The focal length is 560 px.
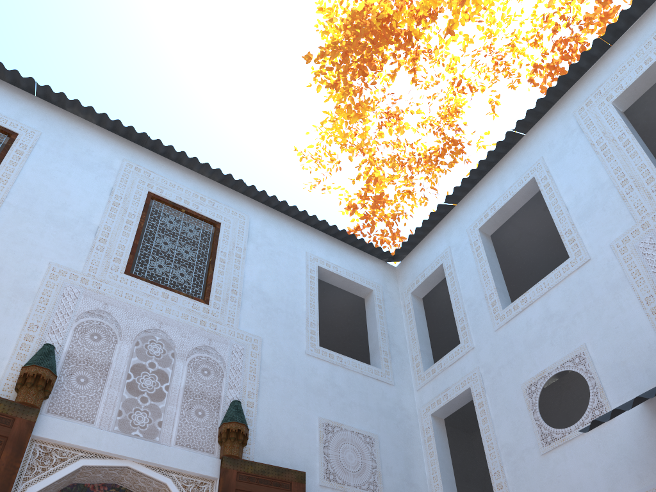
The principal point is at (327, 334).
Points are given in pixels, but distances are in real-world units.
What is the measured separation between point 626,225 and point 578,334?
2.51 feet

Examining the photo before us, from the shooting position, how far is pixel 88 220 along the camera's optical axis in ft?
13.5

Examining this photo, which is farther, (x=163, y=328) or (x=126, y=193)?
(x=126, y=193)

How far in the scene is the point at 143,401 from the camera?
3.51 meters

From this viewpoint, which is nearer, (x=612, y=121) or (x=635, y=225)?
(x=635, y=225)

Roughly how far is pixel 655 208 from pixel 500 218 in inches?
60.5

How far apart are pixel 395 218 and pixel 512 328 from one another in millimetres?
6150

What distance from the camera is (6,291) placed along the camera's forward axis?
11.3ft

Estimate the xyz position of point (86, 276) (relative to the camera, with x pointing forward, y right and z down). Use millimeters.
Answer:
(3808, -1637, -395)

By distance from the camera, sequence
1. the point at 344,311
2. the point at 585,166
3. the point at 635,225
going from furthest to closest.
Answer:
the point at 344,311, the point at 585,166, the point at 635,225

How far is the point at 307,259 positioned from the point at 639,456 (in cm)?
322

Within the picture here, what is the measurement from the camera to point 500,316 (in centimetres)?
439

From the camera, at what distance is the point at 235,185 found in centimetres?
530

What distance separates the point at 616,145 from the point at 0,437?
4.28 m

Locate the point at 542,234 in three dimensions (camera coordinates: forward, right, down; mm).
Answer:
(5778, 2213, -1035)

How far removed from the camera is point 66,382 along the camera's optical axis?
3.31m

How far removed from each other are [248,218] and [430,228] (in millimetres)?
1917

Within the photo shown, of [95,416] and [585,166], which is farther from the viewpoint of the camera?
[585,166]

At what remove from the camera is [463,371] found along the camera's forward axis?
15.0 ft

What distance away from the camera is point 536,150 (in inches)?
185

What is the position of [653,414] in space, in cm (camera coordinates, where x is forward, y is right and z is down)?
(309, 179, 44)

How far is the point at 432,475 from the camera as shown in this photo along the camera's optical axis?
4462 mm

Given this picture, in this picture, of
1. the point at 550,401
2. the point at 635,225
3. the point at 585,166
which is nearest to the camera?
the point at 635,225
